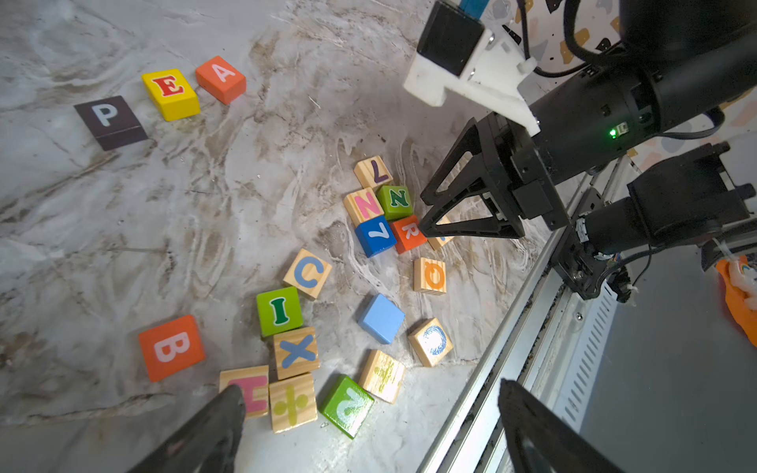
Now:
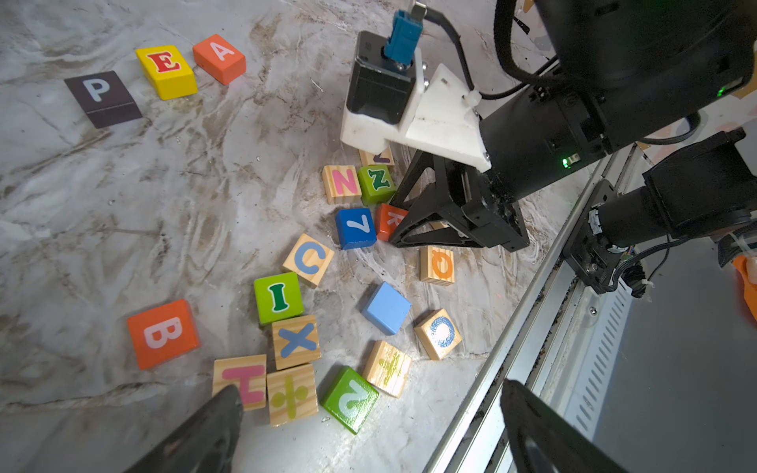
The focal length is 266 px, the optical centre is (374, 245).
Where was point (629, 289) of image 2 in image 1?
[615, 294]
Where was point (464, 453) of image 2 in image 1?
[455, 454]
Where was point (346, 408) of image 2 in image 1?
[344, 415]
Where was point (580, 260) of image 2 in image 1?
[567, 268]
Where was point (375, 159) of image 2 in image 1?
[375, 176]
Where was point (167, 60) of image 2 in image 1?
[171, 84]
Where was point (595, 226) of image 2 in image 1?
[582, 234]
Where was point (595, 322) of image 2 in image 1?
[581, 327]
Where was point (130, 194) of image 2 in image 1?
[137, 214]
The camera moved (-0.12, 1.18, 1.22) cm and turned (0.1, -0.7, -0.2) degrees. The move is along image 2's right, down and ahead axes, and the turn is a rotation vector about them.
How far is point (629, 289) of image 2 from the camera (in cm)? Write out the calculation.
Same point in image 1: (615, 294)
Lens distortion: small
Without the rotation = (615, 294) rotated by (-0.1, 0.7, 0.2) degrees = (621, 296)
Shift in x = 621 - 629 = -8 px, too small to triangulate
Depth by eye ~ 37.9 cm
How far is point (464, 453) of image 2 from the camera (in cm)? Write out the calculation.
Same point in image 1: (455, 454)
Lens distortion: small, but non-square pixels can throw off triangulation
Depth by eye ~ 21.6 cm
